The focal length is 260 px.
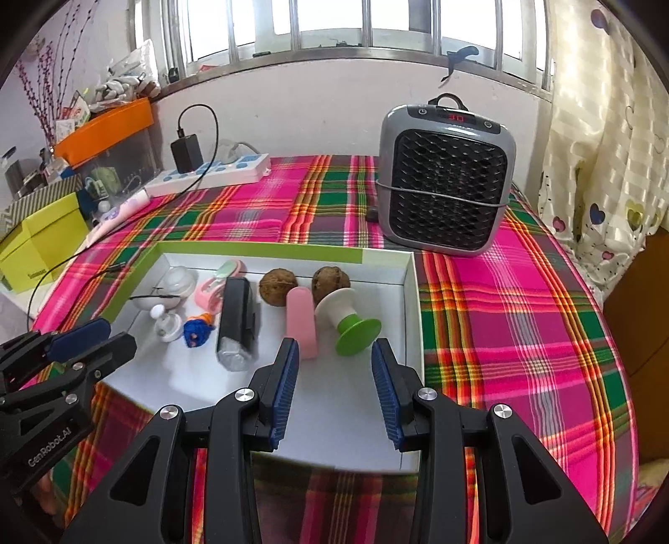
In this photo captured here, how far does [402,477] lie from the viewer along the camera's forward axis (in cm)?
10.7

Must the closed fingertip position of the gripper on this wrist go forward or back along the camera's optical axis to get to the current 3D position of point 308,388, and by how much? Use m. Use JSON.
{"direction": "forward", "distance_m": 0.021}

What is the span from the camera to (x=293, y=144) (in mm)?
495

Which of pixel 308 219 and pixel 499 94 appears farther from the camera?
pixel 499 94

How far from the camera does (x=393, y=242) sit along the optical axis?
24.4 centimetres

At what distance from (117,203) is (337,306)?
1.884 feet

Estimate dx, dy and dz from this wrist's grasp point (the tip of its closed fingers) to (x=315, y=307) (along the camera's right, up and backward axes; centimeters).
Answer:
(-1.4, 1.7, -5.2)

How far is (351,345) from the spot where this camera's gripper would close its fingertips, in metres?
0.030

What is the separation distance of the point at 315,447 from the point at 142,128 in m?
0.660

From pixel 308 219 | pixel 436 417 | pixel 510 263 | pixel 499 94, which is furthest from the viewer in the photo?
pixel 499 94

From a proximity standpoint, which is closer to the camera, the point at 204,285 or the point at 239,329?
the point at 239,329

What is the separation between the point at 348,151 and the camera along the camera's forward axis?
495mm

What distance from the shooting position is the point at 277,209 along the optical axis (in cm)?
30.4

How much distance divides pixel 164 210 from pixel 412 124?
0.383m

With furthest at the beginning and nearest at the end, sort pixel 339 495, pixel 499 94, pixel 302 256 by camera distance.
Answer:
pixel 499 94, pixel 302 256, pixel 339 495

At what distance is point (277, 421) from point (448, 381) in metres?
0.120

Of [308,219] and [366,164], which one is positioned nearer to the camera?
[308,219]

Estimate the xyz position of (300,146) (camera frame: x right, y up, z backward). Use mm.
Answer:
(-70, 286, -495)

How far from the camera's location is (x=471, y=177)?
0.549 ft

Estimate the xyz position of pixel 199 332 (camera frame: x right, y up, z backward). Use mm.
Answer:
(-96, -38, -165)

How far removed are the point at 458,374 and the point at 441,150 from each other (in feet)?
0.524

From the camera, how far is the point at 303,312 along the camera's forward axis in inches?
6.41

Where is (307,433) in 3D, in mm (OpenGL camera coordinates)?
(-14, -88, -129)

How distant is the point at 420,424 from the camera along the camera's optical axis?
0.224 feet

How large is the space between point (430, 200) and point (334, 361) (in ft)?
0.478

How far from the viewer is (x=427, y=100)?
0.392m

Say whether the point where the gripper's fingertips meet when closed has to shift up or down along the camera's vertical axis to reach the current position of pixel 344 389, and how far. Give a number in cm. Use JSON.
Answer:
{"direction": "down", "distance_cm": 3.1}
